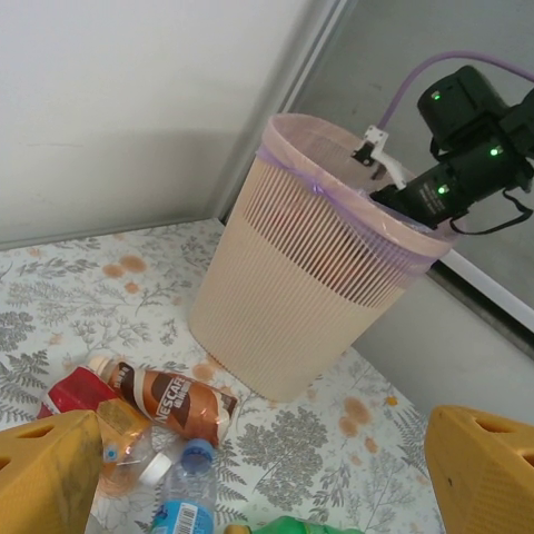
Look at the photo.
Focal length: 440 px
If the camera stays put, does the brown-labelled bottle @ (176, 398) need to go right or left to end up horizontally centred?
right
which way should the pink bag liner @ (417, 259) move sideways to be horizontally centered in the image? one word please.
left
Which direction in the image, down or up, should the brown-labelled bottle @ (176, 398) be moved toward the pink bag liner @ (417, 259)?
up
